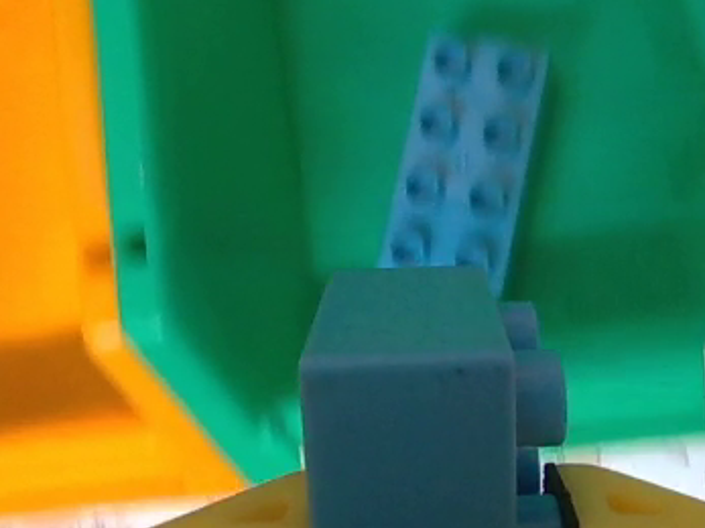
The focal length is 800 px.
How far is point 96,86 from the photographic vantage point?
162 mm

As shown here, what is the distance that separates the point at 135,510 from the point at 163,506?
0.033ft

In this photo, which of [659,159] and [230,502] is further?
[659,159]

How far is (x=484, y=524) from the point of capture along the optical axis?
0.070 m

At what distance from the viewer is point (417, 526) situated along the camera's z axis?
7.1 centimetres

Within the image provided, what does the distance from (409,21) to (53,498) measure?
0.156m

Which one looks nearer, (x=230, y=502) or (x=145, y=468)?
(x=230, y=502)

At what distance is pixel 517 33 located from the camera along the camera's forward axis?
8.20 inches

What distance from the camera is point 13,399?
257mm

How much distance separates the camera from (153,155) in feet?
0.510

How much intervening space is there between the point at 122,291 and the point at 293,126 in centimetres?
8.7

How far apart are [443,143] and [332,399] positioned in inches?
5.30

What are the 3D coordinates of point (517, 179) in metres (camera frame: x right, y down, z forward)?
(0.040, -0.021, 0.190)

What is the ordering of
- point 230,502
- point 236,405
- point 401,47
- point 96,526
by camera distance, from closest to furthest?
1. point 230,502
2. point 236,405
3. point 401,47
4. point 96,526

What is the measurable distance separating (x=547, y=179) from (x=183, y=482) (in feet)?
0.386

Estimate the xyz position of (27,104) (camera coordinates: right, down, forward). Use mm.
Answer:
(-103, -51, 261)

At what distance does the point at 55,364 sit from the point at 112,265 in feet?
0.357

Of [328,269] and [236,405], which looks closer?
[236,405]

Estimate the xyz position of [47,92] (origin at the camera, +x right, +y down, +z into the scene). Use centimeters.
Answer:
(-9.6, -5.5, 25.9)

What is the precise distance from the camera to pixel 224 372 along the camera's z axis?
16.6 centimetres

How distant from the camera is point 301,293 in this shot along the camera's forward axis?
21.0 centimetres

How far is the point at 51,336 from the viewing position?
254 millimetres

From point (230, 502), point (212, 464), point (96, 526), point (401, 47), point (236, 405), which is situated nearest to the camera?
point (230, 502)
